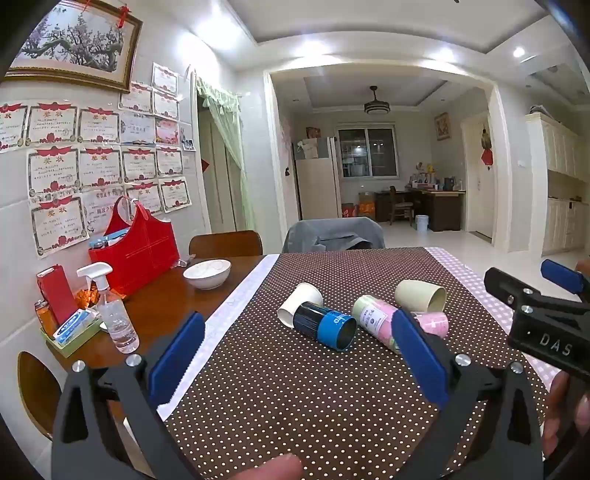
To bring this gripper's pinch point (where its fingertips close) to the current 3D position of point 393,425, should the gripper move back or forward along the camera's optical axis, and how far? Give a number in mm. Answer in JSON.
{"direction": "forward", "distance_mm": 78}

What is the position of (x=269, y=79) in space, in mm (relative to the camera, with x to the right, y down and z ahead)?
(-322, -1978, 2123)

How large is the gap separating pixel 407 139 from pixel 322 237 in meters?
4.665

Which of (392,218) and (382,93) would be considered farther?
(392,218)

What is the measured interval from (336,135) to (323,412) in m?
5.182

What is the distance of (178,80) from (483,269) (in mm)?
3373

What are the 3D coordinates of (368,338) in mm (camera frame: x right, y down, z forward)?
(138, 172, 396)

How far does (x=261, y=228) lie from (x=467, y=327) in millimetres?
2409

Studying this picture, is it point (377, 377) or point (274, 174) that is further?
point (274, 174)

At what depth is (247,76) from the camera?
211.9 cm

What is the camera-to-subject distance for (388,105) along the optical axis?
310.1 cm

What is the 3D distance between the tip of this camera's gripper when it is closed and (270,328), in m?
0.371

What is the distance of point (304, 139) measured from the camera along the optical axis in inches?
158.59

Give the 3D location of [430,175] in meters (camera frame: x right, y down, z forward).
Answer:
(3.007, -1.627, 4.310)

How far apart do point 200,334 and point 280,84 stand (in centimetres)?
361.6

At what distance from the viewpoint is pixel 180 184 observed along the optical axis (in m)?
1.318

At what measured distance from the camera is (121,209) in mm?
832

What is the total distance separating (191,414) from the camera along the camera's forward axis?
245mm

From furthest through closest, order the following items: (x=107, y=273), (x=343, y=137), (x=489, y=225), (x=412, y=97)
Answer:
(x=343, y=137), (x=412, y=97), (x=489, y=225), (x=107, y=273)

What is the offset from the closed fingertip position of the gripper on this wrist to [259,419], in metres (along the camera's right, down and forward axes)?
(-0.051, 0.203, 0.116)

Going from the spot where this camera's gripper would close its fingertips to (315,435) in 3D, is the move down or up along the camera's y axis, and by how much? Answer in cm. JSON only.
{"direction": "down", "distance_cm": 20.2}

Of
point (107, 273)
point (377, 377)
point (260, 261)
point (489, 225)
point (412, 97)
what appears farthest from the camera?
point (412, 97)

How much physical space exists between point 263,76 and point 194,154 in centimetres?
151.2

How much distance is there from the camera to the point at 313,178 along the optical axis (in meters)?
3.883

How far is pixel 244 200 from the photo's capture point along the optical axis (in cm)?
241.9

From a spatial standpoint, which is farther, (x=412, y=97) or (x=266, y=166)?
(x=412, y=97)

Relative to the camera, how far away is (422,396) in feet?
0.786
